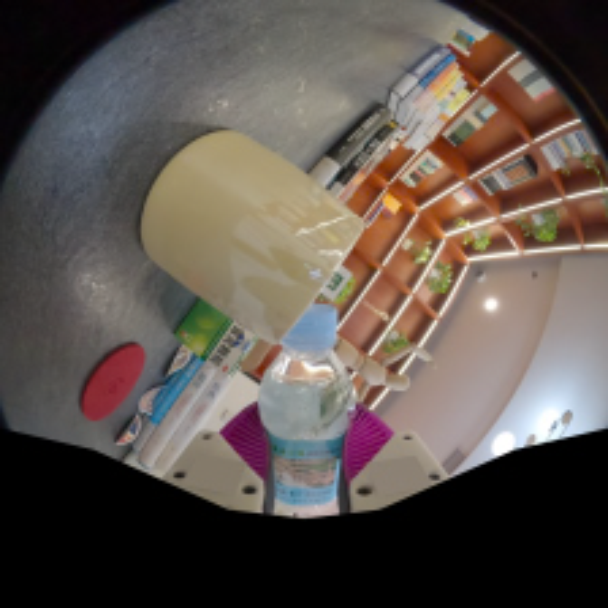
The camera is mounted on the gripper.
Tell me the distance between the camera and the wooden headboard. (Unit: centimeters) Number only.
not in view
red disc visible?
yep
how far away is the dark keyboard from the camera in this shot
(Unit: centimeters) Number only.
no dark keyboard in view
